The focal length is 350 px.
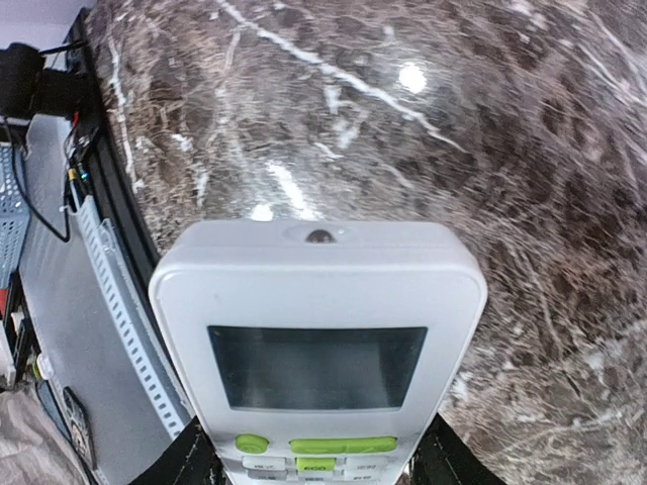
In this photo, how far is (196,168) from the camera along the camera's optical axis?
0.263 m

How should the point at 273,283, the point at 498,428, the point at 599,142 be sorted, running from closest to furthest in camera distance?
1. the point at 273,283
2. the point at 599,142
3. the point at 498,428

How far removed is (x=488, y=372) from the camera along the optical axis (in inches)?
6.59

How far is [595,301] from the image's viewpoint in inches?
5.41

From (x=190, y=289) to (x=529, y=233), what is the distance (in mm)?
167

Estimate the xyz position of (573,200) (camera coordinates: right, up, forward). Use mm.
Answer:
(133, 22, 142)

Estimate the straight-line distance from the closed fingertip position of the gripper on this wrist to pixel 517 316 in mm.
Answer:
127

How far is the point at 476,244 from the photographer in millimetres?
169

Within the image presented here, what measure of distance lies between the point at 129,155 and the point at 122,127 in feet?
0.125

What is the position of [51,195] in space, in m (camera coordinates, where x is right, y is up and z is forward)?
(-0.411, 0.075, 0.431)

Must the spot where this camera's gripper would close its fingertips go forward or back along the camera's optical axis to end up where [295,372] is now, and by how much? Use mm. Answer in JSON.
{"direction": "back", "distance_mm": 34}

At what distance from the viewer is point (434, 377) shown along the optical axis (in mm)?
61

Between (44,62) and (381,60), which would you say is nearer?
(381,60)

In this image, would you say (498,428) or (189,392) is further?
(498,428)

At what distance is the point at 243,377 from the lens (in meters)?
0.061

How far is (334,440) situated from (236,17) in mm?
292

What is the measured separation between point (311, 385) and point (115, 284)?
343mm

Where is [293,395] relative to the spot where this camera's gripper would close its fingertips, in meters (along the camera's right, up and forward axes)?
(-0.004, 0.022, -0.030)

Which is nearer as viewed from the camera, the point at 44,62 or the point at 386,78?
the point at 386,78

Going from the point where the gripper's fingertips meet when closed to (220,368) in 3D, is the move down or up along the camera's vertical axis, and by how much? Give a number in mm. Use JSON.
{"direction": "up", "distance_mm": 29}

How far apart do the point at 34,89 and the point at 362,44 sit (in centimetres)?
37.3

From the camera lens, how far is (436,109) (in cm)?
17.4

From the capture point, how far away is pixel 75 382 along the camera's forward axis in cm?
43.7

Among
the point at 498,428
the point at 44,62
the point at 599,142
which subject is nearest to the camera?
the point at 599,142

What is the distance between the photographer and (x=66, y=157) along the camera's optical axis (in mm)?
394

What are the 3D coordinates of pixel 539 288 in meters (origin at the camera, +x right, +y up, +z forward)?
(0.117, -0.023, 0.153)

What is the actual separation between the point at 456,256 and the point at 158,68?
13.46 inches
